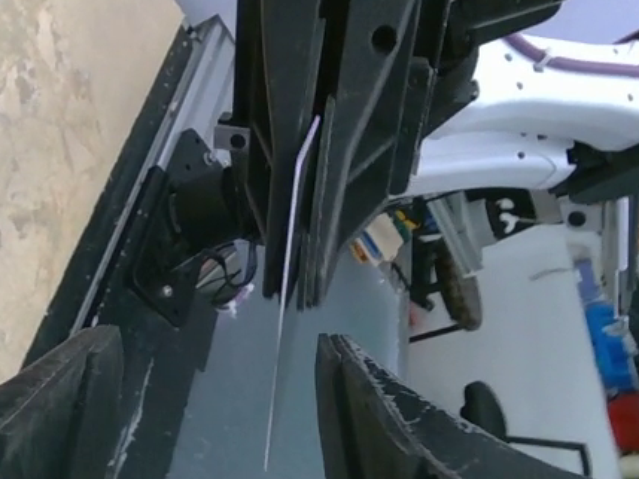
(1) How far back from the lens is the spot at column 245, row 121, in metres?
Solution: The depth is 0.229 metres.
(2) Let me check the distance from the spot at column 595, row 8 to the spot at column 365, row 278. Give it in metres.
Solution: I'd say 0.457 metres.
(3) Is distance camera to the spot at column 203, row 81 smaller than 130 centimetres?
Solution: Yes
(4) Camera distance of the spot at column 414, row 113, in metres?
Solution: Approximately 0.233 metres.
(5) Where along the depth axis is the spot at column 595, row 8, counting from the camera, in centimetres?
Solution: Maybe 71.1 centimetres.
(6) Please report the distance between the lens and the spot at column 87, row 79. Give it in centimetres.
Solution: It's roughly 51.1 centimetres from the lens.
